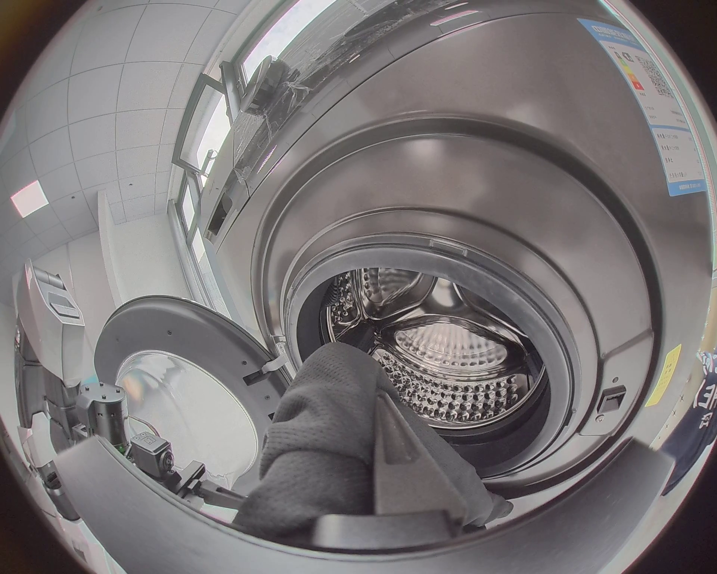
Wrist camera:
| far object pixel (300, 312) vs pixel (468, 162) | pixel (300, 312) |
| range to pixel (333, 192) | 14 centimeters |
| pixel (282, 205) z-depth | 17 centimeters |
